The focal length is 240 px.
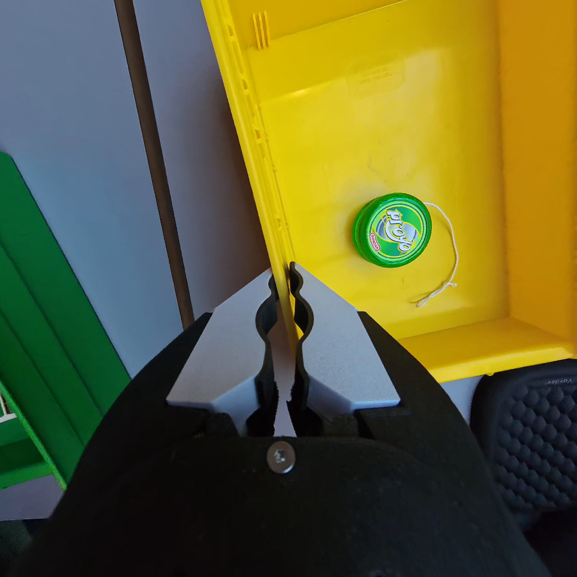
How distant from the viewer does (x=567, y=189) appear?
0.524 ft

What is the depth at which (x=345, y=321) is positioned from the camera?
0.298ft

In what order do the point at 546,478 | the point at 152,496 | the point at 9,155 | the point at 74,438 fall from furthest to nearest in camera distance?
1. the point at 546,478
2. the point at 9,155
3. the point at 74,438
4. the point at 152,496

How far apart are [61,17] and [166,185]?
13.9 centimetres

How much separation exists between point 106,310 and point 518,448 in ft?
1.431

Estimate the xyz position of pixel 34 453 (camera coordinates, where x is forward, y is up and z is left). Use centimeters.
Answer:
(24.4, -16.6, 25.7)

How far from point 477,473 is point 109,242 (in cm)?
28.3

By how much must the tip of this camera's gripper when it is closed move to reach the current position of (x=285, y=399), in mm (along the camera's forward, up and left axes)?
(105, -132, 3)

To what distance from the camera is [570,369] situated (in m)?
0.224

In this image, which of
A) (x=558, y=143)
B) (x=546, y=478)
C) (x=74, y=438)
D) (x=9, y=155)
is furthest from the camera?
(x=546, y=478)

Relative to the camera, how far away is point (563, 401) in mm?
229

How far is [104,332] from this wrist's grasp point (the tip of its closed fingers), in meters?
0.215

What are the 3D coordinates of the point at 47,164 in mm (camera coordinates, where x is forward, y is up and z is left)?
(213, 109, 212)

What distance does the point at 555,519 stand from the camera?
27.0 centimetres

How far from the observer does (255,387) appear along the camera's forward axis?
70 mm

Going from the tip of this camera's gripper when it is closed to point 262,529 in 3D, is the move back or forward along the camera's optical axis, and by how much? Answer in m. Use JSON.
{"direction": "back", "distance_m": 0.112}

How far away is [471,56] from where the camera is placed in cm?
17.6

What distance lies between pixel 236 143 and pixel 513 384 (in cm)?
33.1

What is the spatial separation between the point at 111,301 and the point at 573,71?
384mm

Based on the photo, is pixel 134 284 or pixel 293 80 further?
pixel 134 284

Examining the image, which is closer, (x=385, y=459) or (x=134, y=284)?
(x=385, y=459)

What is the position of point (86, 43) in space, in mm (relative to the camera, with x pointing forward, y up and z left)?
(190, 192, 158)

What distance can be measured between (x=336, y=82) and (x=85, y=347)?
0.302 meters

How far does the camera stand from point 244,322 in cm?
9.1

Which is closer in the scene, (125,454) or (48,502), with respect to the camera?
(125,454)

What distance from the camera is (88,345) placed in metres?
0.221

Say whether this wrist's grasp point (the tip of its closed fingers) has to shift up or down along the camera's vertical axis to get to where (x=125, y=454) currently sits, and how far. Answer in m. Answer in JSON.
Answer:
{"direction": "down", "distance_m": 0.052}
